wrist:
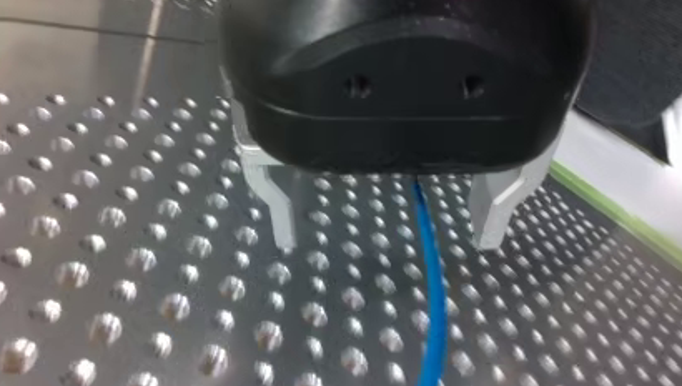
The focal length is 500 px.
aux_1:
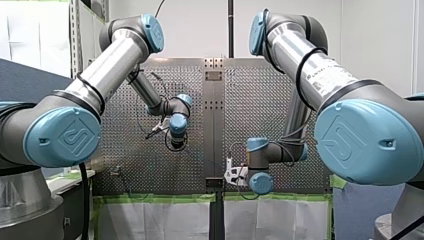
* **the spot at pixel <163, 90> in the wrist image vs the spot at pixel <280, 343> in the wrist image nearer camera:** The spot at pixel <280, 343> in the wrist image
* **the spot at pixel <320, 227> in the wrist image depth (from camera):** 210 mm
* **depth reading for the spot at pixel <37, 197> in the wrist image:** 158 mm
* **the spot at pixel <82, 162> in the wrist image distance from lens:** 180 mm
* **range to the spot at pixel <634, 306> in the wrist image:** 276 mm
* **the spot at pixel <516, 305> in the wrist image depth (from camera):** 226 mm
